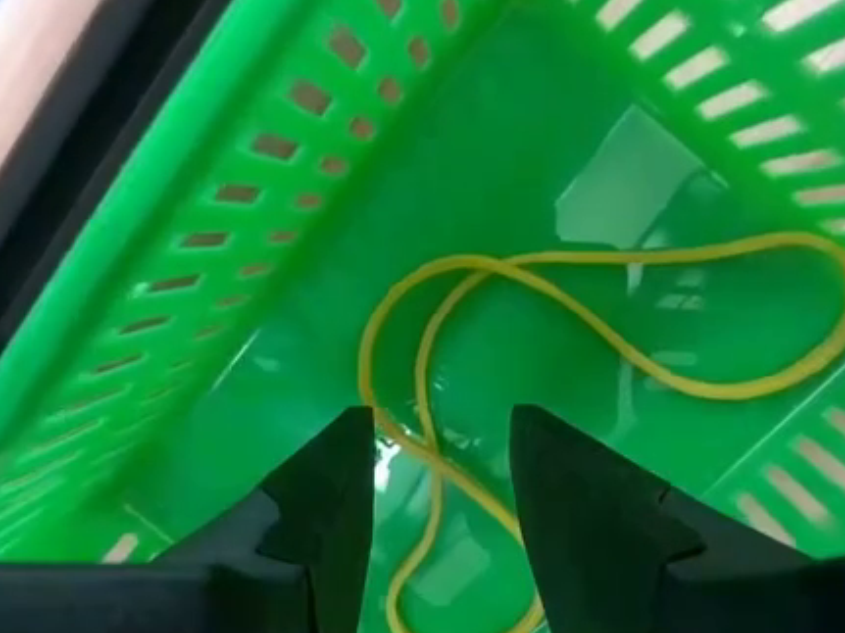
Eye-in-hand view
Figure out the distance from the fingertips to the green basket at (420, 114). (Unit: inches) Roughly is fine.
2 inches
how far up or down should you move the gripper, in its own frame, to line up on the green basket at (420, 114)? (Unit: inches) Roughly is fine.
up by 2 inches
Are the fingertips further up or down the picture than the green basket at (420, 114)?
down
